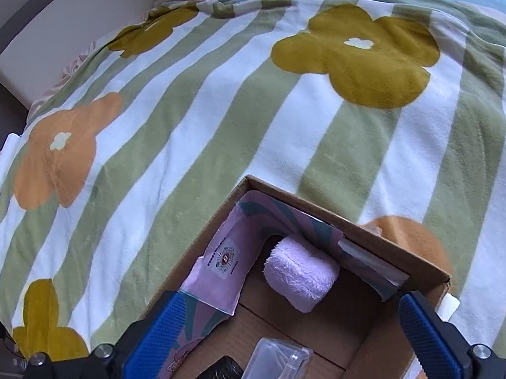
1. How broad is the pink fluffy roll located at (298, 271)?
0.051 metres
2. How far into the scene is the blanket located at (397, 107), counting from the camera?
0.275 metres
